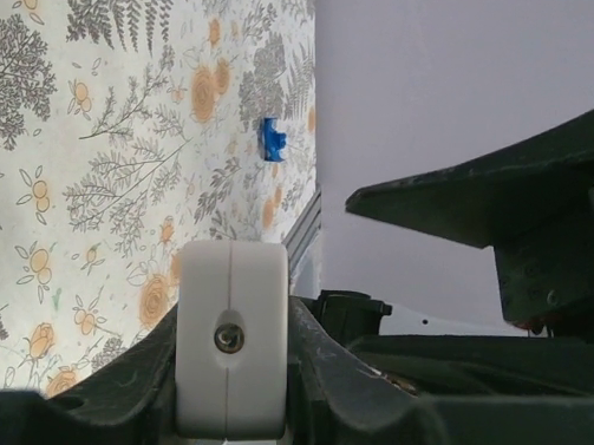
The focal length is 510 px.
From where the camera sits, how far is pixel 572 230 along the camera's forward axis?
20.8cm

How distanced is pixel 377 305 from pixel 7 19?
16.85 inches

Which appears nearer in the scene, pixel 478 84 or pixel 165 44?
pixel 165 44

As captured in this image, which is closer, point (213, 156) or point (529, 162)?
point (529, 162)

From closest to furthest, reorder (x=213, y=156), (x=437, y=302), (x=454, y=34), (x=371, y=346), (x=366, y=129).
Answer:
(x=371, y=346)
(x=213, y=156)
(x=454, y=34)
(x=366, y=129)
(x=437, y=302)

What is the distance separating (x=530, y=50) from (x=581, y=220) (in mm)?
578

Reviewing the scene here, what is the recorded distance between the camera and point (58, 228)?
0.262m

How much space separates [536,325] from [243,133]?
0.357m

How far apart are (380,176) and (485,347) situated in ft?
2.230

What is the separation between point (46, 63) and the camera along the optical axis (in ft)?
0.803

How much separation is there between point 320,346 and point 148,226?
0.271 meters

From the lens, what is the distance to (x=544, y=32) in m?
0.689

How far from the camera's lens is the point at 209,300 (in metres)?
0.096

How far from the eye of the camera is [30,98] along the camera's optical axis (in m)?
0.235

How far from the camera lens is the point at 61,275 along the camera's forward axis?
0.879ft

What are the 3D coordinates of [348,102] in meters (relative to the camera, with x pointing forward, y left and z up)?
(0.790, -0.077, 0.182)

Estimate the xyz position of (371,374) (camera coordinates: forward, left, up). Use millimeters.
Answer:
(91, -13, -27)

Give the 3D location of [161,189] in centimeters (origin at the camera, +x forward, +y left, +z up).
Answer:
(36.3, 9.9, 2.4)

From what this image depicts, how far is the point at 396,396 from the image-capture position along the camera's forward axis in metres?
0.080

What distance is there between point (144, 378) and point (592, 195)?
19.0 cm

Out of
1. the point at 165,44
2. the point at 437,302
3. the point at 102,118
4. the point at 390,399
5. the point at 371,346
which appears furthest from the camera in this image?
the point at 437,302

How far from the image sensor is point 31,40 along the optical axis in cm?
23.4

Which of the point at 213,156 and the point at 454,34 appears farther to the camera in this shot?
the point at 454,34
